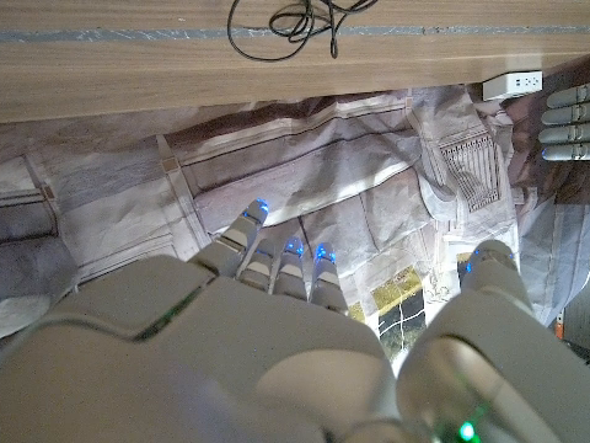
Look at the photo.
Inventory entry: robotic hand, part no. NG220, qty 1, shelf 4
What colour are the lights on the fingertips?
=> The lights on the fingertips are blue.
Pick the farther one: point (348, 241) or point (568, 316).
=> point (568, 316)
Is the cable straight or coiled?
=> The cable is loosely coiled.
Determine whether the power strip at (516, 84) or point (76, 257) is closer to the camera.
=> point (76, 257)
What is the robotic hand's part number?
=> NG220
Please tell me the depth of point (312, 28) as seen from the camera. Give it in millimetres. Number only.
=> 313
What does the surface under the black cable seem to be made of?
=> Wood or wood-look laminate
